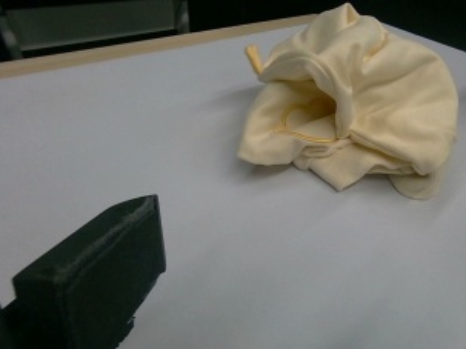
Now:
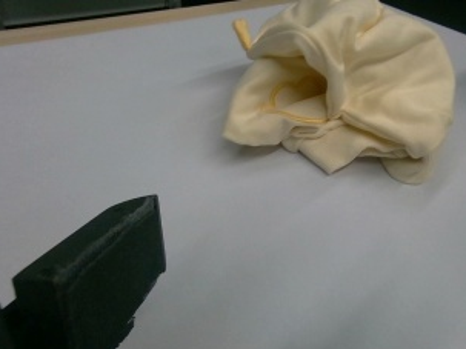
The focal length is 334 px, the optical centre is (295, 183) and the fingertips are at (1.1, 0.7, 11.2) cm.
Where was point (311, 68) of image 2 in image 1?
[320, 90]
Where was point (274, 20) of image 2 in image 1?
[284, 46]
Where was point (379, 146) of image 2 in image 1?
[386, 164]
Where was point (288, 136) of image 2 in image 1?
[299, 155]
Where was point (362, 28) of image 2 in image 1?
[368, 53]
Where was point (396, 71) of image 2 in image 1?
[401, 92]
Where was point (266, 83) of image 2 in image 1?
[278, 105]
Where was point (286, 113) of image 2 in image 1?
[297, 133]
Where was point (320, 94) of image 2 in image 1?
[329, 115]
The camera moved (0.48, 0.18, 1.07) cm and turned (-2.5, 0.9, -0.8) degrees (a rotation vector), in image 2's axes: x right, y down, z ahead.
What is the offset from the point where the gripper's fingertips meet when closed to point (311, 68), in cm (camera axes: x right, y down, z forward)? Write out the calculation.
In image 1: (320, 90)
Lens distortion: small
With the camera's turn undone = (320, 90) rotated by (2.5, -0.9, 0.8) degrees = (316, 75)
Disparity in y = 75 − 68 = 7 px, too small to triangulate
Depth ≈ 23.9 cm
Right of the camera = (x − centre x) × depth ÷ focal length = (311 − 295) × 23.9 ÷ 334 = 1.1 cm
Down from the camera = (y − centre y) × depth ÷ focal length = (68 − 183) × 23.9 ÷ 334 = -8.2 cm
Offset = (right, down, depth) − fingertips = (1.1, -8.2, 23.9) − (1.1, 0.7, 11.2) = (0.0, -8.9, 12.7) cm
Between the fingers? no
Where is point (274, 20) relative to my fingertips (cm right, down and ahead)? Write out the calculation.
In image 1: (284, 46)
Lens distortion: small
With the camera's turn undone = (284, 46) rotated by (2.5, -0.9, 0.8) degrees = (281, 28)
Disparity in y = 28 − 20 = 8 px, too small to triangulate
Depth ≈ 28.3 cm
Right of the camera = (x − centre x) × depth ÷ focal length = (274 − 295) × 28.3 ÷ 334 = -1.8 cm
Down from the camera = (y − centre y) × depth ÷ focal length = (20 − 183) × 28.3 ÷ 334 = -13.8 cm
Offset = (right, down, depth) − fingertips = (-1.8, -13.8, 28.3) − (1.1, 0.7, 11.2) = (-2.9, -14.5, 17.1) cm
Between the fingers? no
